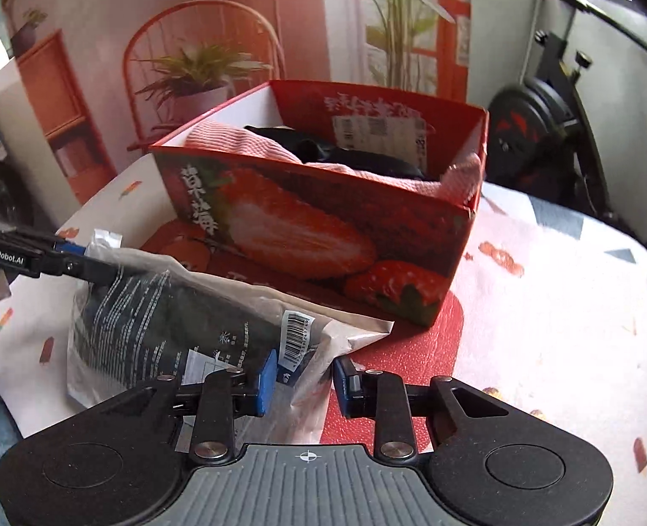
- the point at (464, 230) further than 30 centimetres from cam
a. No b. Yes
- a
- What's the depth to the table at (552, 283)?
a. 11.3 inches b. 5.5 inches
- a
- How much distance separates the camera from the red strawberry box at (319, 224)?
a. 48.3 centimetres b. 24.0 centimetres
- b
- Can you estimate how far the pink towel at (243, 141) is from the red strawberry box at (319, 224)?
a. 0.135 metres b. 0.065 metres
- a
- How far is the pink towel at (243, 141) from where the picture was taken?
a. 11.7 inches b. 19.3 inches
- a
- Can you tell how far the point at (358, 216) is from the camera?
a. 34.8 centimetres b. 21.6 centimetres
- b
